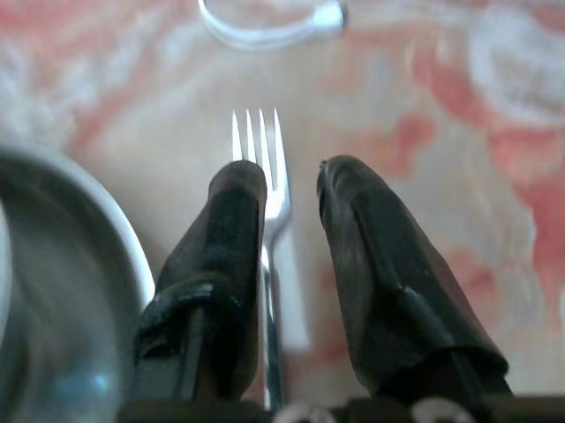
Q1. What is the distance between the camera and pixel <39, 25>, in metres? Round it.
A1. 0.23m.

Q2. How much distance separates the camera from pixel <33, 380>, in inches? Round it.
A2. 4in.

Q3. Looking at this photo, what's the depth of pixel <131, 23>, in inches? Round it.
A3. 9in.

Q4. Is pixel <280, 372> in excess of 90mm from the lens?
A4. Yes.

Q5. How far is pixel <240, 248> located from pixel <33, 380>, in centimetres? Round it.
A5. 10cm.

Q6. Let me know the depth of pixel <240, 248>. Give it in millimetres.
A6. 65mm.

